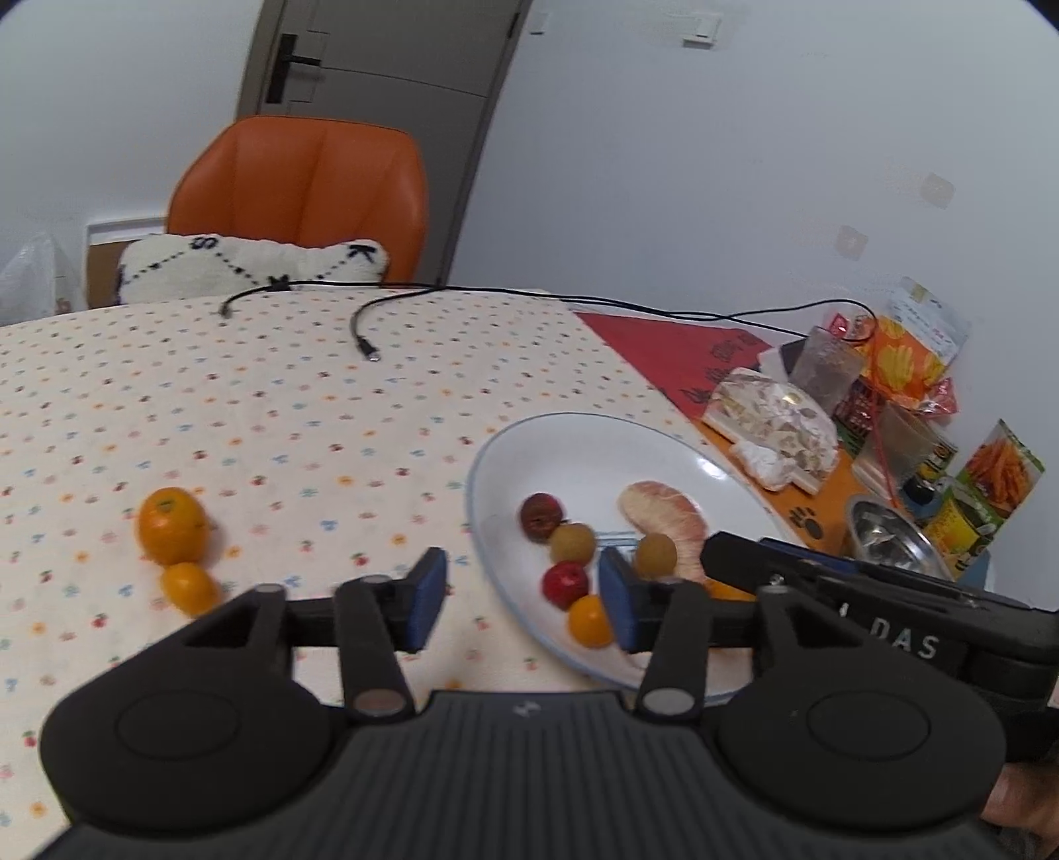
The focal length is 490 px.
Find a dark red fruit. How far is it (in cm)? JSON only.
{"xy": [540, 516], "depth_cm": 26.2}
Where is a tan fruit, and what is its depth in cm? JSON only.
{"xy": [574, 541], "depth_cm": 25.0}
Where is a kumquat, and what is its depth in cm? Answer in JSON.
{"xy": [189, 587], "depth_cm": 16.9}
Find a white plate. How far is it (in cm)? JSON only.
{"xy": [596, 424], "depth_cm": 33.3}
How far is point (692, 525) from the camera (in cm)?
29.2
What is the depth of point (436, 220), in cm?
169.2
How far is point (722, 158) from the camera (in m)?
0.86
